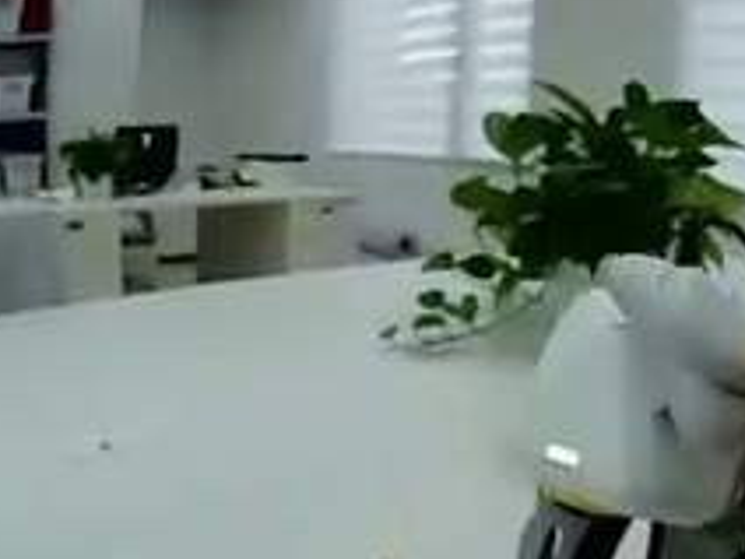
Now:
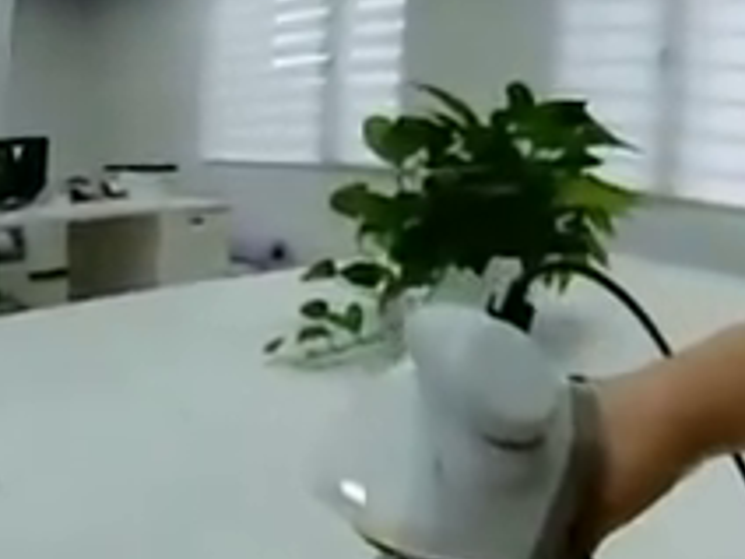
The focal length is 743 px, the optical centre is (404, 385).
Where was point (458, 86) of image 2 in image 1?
[575, 83]
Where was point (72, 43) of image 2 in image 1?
[201, 35]
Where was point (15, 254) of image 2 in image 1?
[144, 238]
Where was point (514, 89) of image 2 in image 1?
[631, 88]
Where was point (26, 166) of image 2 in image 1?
[156, 153]
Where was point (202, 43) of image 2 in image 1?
[330, 37]
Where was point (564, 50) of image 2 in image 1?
[687, 49]
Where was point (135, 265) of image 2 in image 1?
[263, 251]
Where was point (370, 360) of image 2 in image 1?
[481, 349]
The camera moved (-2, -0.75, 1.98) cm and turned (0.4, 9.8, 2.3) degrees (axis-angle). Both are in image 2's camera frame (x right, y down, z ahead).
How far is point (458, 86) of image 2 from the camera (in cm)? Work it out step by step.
Match in image 1: (575, 83)
Lens distortion: too large to triangulate
Estimated depth ≈ 276.7 cm
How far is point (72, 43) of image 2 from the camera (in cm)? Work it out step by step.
Match in image 1: (201, 35)
Lens distortion: too large to triangulate
Estimated depth ≈ 444.6 cm
